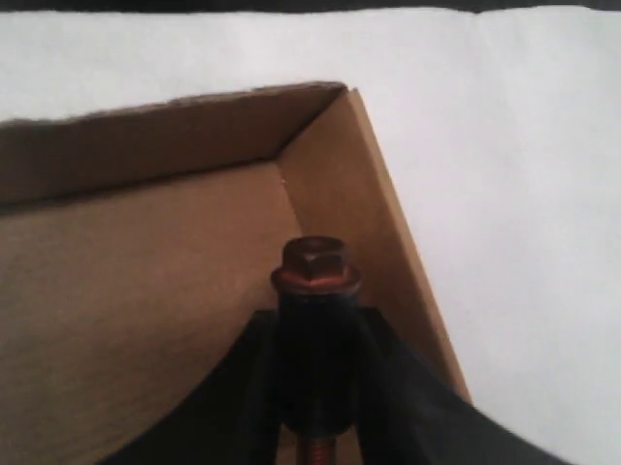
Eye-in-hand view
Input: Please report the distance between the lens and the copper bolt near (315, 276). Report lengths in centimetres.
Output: 9.8 centimetres
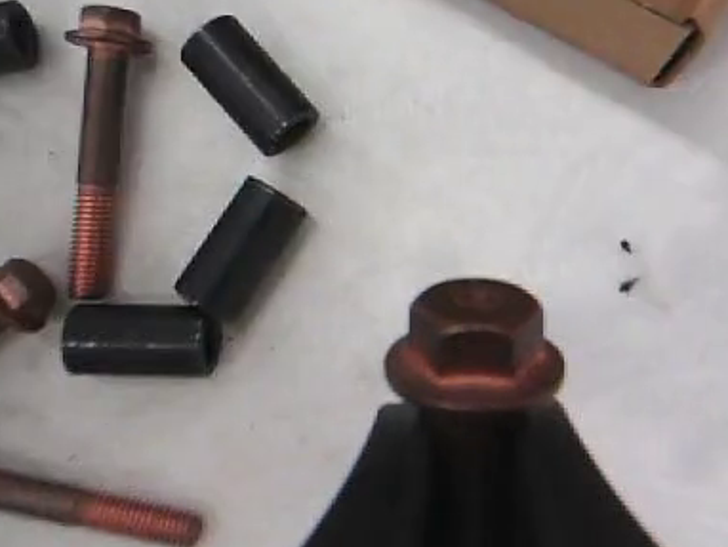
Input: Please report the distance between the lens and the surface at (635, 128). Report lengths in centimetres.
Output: 21.9 centimetres
